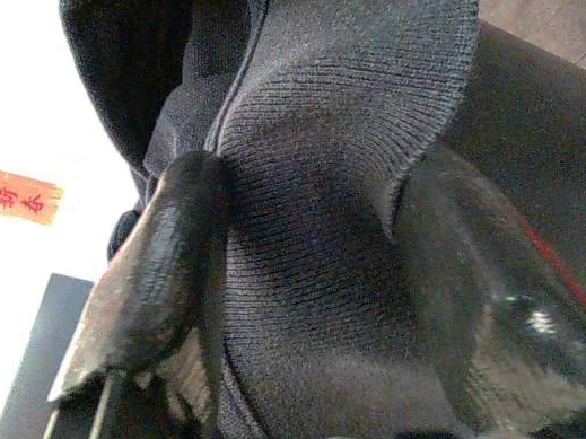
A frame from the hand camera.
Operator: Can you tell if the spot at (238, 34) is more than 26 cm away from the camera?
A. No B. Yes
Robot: A. No
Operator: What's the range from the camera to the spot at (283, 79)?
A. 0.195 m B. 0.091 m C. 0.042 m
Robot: B. 0.091 m
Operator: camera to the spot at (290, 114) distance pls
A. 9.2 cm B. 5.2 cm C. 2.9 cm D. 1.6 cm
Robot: A. 9.2 cm
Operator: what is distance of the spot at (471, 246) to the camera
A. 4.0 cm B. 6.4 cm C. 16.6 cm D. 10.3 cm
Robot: B. 6.4 cm
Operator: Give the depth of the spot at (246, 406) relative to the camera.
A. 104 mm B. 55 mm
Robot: A. 104 mm
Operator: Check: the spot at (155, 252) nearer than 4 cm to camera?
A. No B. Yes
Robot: A. No
